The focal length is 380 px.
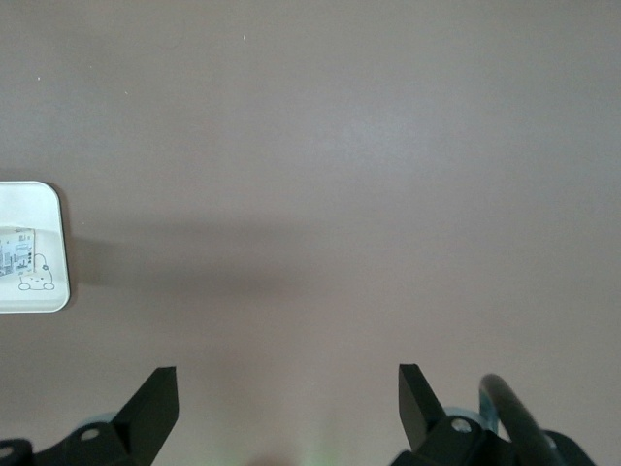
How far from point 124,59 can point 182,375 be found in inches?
20.86

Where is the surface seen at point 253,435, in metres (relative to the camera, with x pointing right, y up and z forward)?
(-0.108, -0.368, 0.684)

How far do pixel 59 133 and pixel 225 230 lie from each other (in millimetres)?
302

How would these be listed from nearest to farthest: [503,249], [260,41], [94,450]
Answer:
[94,450] < [260,41] < [503,249]

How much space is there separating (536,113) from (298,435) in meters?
0.68

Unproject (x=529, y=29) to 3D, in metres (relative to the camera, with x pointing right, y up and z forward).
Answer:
(0.331, 0.314, 0.569)

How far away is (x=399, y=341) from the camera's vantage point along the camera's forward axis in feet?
2.14

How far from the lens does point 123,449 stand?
0.10 m

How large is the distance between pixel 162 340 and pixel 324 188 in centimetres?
38.3

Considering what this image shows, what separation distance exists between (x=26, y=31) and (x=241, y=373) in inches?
25.20

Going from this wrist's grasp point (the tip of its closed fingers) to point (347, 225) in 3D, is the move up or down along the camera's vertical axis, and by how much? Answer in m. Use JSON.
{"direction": "up", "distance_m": 0.074}

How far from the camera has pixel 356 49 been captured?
1.880 ft

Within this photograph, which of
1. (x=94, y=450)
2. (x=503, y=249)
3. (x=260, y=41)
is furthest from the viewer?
(x=503, y=249)

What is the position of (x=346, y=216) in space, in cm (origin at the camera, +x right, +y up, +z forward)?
(5.6, 2.9, 61.7)

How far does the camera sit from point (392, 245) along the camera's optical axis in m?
0.62

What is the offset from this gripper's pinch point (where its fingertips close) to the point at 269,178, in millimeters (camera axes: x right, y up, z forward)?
(-59, 150, 442)

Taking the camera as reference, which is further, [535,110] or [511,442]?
[535,110]

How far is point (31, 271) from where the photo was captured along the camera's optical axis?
623 mm

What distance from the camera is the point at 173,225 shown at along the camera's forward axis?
24.31 inches

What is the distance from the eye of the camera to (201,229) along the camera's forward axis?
0.62 m

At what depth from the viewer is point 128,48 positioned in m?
0.57

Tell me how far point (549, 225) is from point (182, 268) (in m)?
0.62

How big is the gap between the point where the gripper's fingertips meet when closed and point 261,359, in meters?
0.53

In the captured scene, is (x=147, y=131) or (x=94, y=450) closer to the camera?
(x=94, y=450)

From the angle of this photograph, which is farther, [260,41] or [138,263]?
[138,263]

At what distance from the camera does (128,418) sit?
0.372ft

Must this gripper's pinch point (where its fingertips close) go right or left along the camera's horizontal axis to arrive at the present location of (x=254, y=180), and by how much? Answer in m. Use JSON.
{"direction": "left", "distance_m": 0.083}
